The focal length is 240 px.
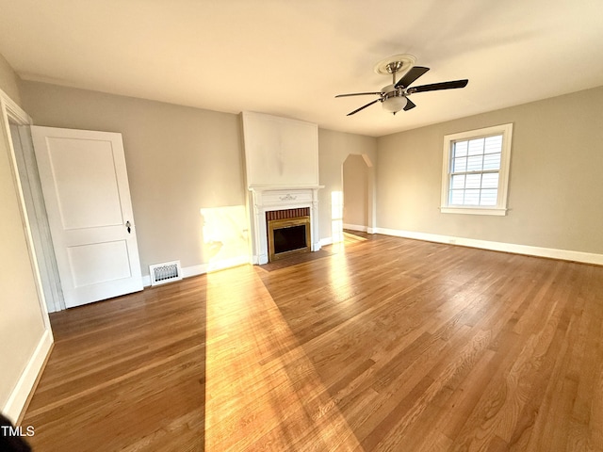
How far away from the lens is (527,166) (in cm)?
407

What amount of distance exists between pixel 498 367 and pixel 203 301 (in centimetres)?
286

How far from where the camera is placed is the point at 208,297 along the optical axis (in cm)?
301

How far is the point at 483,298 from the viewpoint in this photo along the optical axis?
271cm

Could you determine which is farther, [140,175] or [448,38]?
[140,175]

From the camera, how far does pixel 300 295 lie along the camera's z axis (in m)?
2.96

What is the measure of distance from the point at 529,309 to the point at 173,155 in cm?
471

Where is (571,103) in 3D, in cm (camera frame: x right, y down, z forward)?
(406, -185, 357)

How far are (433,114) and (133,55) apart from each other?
466 cm

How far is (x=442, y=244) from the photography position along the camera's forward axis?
5.21 meters

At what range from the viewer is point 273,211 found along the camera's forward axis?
4375 millimetres

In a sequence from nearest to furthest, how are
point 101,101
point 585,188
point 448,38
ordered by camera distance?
point 448,38 → point 101,101 → point 585,188

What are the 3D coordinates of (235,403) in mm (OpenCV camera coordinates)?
(-415, 1110, 1486)

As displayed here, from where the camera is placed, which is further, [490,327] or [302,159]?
[302,159]

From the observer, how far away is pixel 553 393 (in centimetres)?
148

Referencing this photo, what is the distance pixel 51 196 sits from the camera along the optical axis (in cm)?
265

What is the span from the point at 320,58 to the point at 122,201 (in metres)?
2.90

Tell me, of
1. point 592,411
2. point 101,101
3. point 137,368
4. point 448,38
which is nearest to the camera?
point 592,411

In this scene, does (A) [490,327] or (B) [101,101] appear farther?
(B) [101,101]

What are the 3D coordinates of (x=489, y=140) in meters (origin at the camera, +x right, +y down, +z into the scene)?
(3.55, -1.61, 4.49)

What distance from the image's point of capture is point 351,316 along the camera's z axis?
7.89ft

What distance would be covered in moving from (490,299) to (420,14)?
9.39 feet

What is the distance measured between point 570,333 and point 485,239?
3022mm
